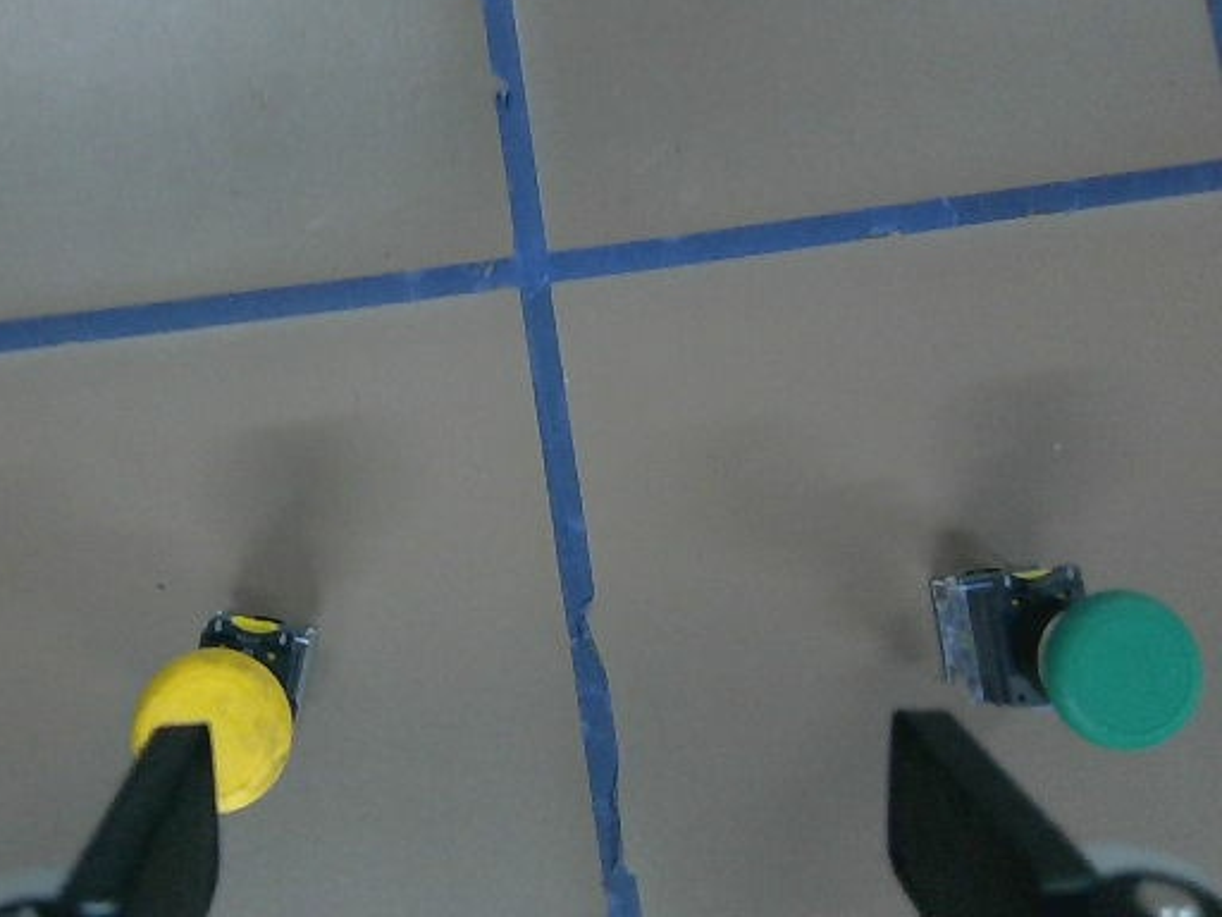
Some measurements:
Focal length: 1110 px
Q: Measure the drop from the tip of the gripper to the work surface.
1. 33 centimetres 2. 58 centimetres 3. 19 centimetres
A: 3. 19 centimetres
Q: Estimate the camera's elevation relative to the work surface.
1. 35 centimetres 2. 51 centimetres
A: 1. 35 centimetres
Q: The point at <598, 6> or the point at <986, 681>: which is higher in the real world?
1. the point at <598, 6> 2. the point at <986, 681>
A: 2. the point at <986, 681>
